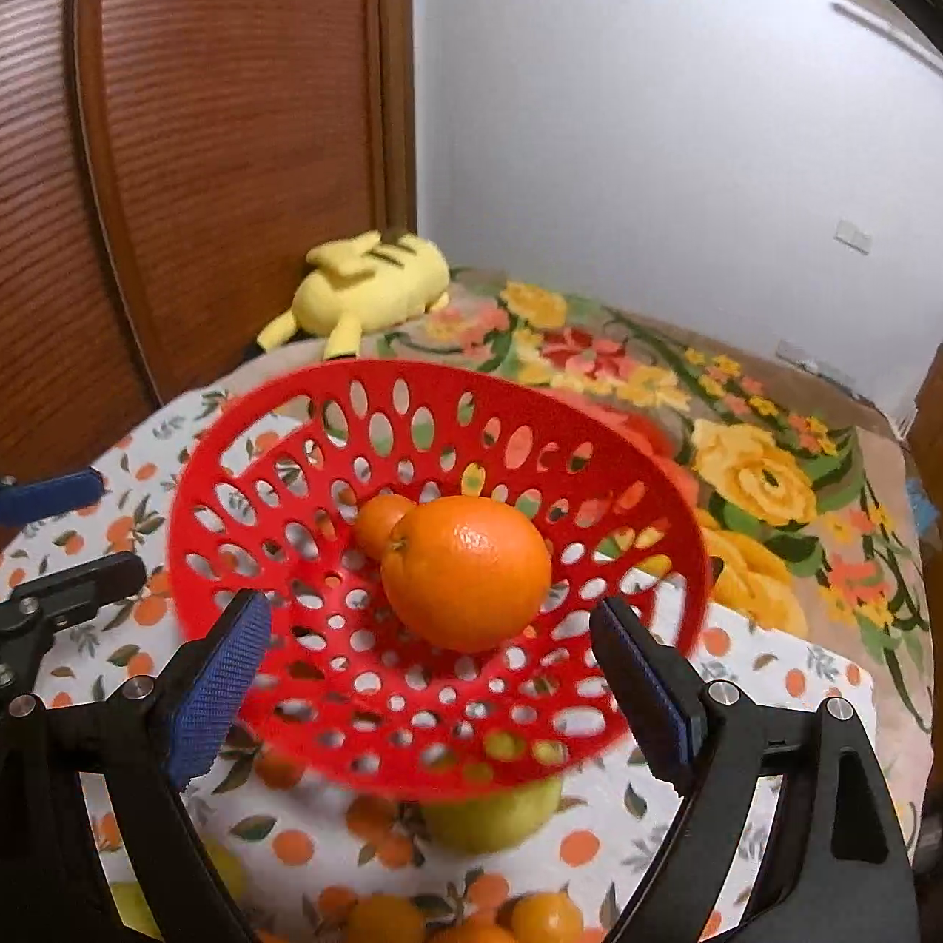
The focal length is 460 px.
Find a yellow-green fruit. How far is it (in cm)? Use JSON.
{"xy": [489, 824], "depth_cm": 14.2}
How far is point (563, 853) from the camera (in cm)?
16.1
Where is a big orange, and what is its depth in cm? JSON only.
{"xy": [465, 567], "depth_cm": 19.5}
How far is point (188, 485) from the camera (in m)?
0.20
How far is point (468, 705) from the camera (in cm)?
22.0
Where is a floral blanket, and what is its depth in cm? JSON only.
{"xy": [798, 497], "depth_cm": 67.9}
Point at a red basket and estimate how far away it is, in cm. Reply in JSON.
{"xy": [403, 717], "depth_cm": 20.4}
